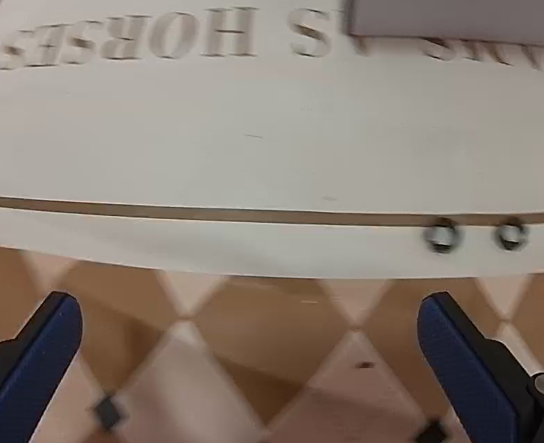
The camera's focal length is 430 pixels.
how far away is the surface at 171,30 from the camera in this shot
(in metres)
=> around 0.187 m
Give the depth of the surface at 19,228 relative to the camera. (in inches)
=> around 6.5 in
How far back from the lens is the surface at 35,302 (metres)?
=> around 0.157 m
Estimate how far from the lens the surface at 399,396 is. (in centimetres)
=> around 14.2 cm
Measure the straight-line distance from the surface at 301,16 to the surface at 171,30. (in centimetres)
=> around 6.4 cm
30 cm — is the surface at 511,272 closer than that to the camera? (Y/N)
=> Y
